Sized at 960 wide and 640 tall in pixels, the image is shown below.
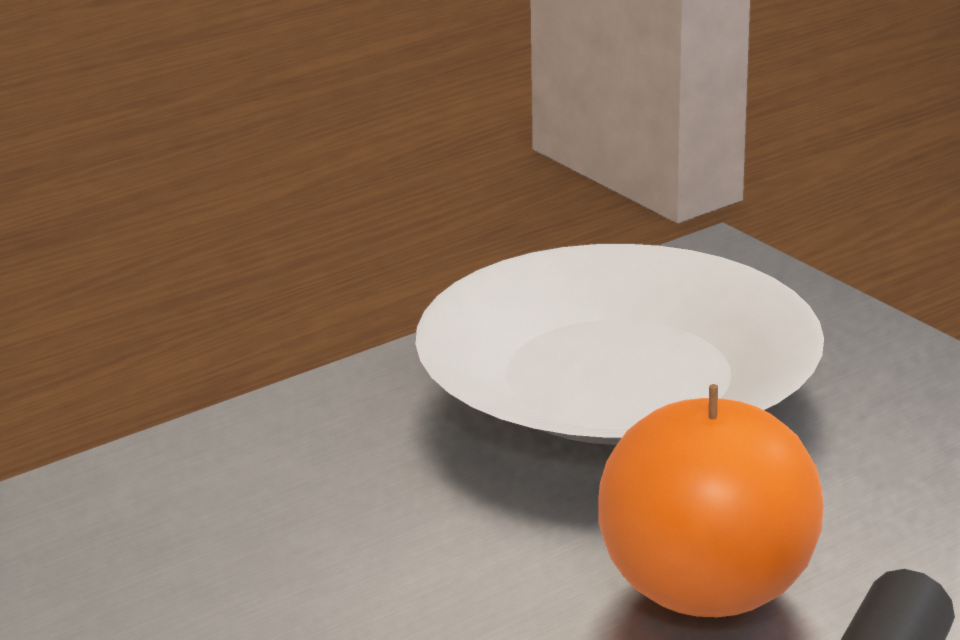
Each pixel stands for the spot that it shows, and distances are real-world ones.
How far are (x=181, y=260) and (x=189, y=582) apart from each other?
2.304 meters

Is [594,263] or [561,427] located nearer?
[561,427]

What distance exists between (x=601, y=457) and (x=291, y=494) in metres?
0.102

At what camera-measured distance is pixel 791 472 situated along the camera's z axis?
60.8cm

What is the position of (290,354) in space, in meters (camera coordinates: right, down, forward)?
(-0.235, 0.043, 2.690)

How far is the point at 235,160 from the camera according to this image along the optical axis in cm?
322.5

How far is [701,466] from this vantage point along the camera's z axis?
0.602 metres

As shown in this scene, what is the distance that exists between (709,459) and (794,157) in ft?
8.621

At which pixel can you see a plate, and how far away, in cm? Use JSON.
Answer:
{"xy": [615, 337], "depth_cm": 77.7}

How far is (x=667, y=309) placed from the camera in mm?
788

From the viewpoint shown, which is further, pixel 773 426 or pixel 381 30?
pixel 381 30

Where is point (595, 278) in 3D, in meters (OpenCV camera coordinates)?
(0.043, -0.015, 0.798)

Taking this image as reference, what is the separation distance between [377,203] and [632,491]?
8.155ft

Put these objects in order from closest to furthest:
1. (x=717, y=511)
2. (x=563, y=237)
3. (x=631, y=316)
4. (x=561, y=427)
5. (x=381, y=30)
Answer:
(x=717, y=511) → (x=561, y=427) → (x=631, y=316) → (x=563, y=237) → (x=381, y=30)

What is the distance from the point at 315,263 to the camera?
2.913m

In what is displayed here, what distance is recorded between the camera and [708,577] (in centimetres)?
60.3

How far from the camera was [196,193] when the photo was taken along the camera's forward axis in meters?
3.124

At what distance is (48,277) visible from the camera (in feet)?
9.500
